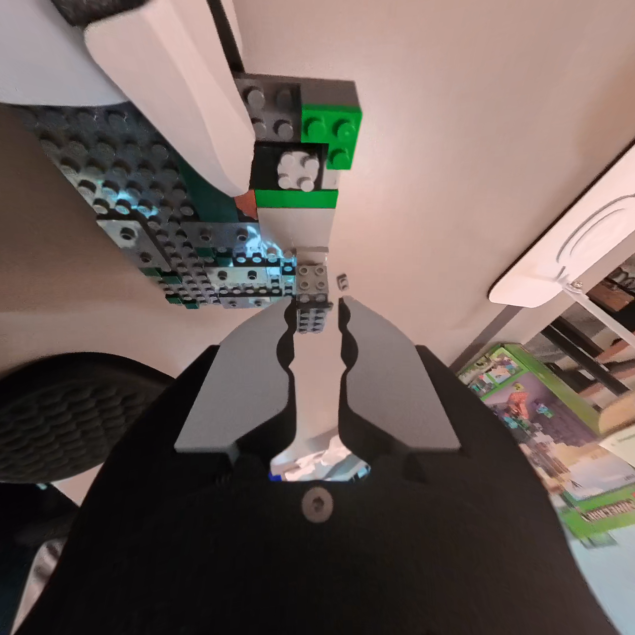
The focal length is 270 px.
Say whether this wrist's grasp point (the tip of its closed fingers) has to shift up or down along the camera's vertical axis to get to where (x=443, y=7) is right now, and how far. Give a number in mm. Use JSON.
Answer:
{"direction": "up", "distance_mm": 138}

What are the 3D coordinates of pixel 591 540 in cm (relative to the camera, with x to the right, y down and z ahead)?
(362.0, 295.2, 352.0)

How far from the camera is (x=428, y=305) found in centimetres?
31.0

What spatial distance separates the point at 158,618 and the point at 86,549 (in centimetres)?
2.1

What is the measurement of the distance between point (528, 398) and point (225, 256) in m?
0.526

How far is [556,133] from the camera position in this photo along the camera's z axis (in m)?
0.198

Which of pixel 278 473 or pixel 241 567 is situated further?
pixel 278 473

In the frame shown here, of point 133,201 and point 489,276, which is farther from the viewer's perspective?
point 489,276

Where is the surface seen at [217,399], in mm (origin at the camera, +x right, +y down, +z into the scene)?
(-28, 23, 75)

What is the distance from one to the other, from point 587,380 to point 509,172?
1.726 m

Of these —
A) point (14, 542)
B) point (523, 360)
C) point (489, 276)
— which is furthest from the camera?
point (14, 542)

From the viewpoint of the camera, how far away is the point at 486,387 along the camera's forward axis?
489mm

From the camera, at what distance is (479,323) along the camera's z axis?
392mm

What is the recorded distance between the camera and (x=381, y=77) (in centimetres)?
13.7

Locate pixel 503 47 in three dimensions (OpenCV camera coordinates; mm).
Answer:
(102, -148, 146)

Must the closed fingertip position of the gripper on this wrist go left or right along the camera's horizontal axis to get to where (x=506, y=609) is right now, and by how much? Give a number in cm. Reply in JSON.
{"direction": "right", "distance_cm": 2.7}

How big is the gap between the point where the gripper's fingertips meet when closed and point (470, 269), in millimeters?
221

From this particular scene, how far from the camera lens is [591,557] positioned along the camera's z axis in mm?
3504

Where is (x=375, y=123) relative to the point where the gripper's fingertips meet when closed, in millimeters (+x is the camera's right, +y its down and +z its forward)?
(33, -102, 8)

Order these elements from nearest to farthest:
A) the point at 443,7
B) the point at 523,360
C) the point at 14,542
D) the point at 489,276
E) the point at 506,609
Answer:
the point at 506,609
the point at 443,7
the point at 489,276
the point at 523,360
the point at 14,542

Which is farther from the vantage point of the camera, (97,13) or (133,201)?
(133,201)

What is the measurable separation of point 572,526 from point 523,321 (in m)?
0.306

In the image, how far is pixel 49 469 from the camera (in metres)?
0.247

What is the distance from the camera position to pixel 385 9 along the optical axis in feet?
0.392

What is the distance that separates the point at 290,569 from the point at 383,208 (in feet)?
0.657

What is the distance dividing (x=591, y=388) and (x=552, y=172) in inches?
63.26

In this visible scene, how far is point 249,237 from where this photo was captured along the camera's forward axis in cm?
12.2
